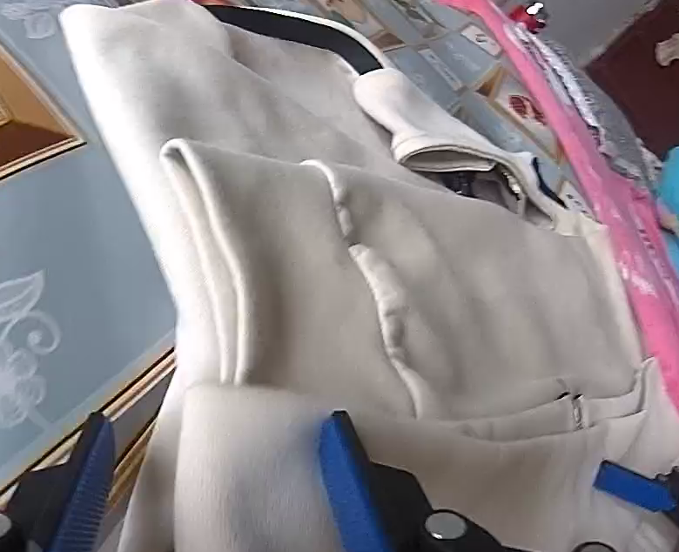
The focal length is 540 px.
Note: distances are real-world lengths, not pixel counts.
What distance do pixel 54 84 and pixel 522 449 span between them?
0.741 ft

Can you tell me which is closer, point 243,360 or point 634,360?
point 243,360

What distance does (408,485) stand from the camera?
0.096 m

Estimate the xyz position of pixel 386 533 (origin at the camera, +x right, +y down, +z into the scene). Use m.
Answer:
(0.009, 0.041, 0.080)

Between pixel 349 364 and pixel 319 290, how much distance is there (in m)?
0.026

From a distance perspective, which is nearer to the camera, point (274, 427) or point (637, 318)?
point (274, 427)

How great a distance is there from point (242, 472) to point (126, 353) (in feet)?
0.176

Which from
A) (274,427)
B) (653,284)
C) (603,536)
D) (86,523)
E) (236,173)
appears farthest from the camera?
(653,284)

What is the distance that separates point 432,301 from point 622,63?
335.4cm

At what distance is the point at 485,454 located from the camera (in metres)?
0.172

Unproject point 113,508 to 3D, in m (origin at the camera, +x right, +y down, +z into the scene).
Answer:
(-0.053, 0.057, 0.114)

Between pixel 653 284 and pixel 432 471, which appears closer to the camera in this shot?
pixel 432 471

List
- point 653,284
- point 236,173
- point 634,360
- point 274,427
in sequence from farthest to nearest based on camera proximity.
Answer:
point 653,284
point 634,360
point 236,173
point 274,427

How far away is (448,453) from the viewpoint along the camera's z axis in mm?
159

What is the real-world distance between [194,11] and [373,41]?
254 mm

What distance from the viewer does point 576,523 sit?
0.784 feet

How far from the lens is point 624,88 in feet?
9.138

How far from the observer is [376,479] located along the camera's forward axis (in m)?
0.096

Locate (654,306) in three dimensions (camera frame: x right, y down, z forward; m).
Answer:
(0.398, 0.032, 0.584)

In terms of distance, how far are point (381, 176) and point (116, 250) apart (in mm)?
133

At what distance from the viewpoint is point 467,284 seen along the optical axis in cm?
27.4

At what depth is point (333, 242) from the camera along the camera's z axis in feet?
0.624

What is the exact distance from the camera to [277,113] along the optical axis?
0.747ft
